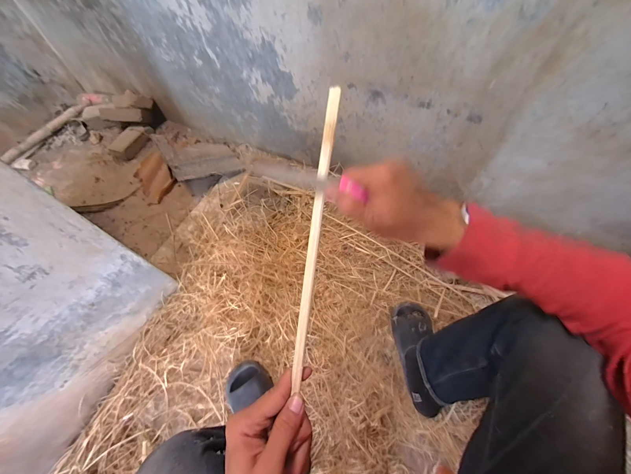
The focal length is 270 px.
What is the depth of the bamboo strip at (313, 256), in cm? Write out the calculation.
Edges: (336, 86), (292, 395)
Actual span ≈ 32.9 cm
Span in the image = √((336 - 292)² + (395 - 86)²) = 312 px
Distance = focal length × actual span / span in the image = 270 × 32.9 / 312 = 28.5 cm
